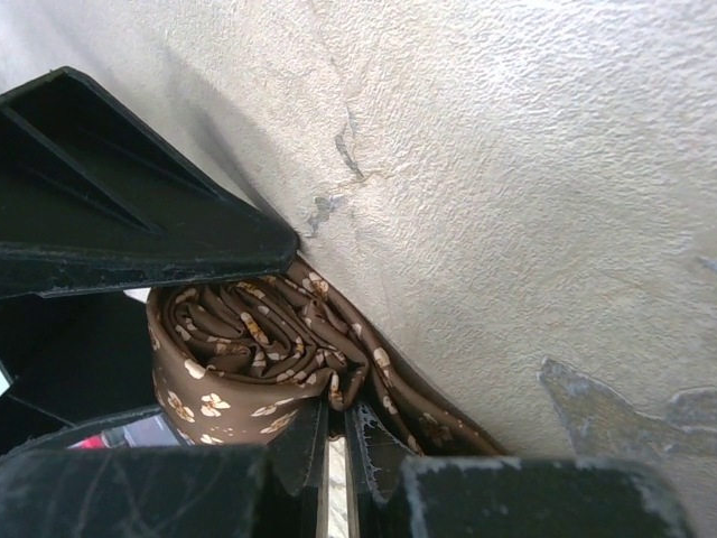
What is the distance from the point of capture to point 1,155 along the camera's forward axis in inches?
4.79

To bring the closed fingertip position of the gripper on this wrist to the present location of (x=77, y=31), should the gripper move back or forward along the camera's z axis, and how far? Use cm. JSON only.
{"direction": "forward", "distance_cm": 5.4}

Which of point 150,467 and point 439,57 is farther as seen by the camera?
point 439,57

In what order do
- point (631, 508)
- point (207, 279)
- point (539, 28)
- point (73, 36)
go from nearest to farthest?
1. point (631, 508)
2. point (539, 28)
3. point (207, 279)
4. point (73, 36)

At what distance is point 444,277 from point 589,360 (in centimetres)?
3.3

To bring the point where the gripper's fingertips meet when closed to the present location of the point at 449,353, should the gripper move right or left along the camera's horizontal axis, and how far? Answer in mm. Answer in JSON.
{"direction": "right", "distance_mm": 28}

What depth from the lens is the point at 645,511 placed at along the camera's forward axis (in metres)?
0.031

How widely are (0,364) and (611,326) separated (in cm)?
18.7

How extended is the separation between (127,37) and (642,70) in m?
0.168

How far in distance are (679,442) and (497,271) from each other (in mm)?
42

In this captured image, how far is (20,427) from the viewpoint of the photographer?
159mm

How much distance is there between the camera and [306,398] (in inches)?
5.10

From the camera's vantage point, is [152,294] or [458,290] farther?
[152,294]

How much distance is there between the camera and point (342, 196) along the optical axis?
0.395 feet

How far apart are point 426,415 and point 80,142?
121 mm

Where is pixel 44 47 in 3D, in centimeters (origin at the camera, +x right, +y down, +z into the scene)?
(-16.0, -11.3, 24.3)

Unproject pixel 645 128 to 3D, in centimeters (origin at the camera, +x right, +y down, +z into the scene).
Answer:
(3.9, -1.9, 6.6)

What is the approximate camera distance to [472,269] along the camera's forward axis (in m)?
0.100

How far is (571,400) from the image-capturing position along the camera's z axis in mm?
96

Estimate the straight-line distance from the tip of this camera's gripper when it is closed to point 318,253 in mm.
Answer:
43

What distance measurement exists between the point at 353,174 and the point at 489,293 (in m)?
0.041

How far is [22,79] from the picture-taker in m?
0.304

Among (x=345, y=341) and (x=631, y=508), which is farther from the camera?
(x=345, y=341)

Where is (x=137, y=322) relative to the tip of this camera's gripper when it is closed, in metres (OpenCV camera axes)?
(-0.083, -0.017, 0.047)

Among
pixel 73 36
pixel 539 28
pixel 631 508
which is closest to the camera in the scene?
pixel 631 508

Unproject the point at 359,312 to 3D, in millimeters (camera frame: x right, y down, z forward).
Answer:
(0, 12, 137)

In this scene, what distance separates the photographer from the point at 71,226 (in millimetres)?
119
